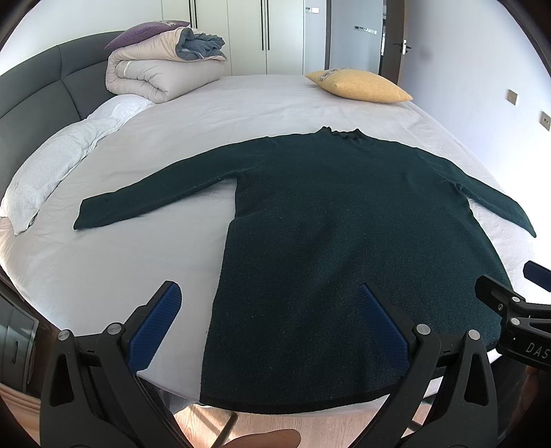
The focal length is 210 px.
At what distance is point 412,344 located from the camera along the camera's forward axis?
6.3 centimetres

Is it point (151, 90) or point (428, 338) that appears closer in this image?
point (428, 338)

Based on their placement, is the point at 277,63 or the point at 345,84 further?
the point at 277,63

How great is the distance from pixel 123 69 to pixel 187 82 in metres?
0.445

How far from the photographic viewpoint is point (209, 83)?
113.1 centimetres

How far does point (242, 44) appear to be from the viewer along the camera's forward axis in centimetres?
163.7

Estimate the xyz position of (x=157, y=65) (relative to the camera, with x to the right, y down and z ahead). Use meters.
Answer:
(-0.601, -0.843, 0.798)

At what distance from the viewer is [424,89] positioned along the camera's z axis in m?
1.392

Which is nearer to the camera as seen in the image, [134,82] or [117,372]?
[117,372]

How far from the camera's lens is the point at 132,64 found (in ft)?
2.582

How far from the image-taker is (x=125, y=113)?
0.881 metres

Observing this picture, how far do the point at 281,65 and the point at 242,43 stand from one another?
498mm

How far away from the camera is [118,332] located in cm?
6.2

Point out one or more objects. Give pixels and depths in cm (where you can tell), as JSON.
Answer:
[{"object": "white pillow", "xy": [51, 169]}, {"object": "rolled duvet", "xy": [158, 72], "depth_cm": 82.5}, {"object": "dark green long-sleeved sweater", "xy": [344, 241]}, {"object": "yellow pillow", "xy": [358, 86], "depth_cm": 73.6}, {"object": "grey headboard", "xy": [41, 92]}, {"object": "white bed", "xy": [114, 275]}]

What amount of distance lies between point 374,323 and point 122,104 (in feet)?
4.670

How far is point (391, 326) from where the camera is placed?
0.258 feet

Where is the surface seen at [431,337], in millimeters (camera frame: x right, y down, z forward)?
(73, 52, 63)

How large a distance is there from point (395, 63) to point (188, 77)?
225.7 centimetres
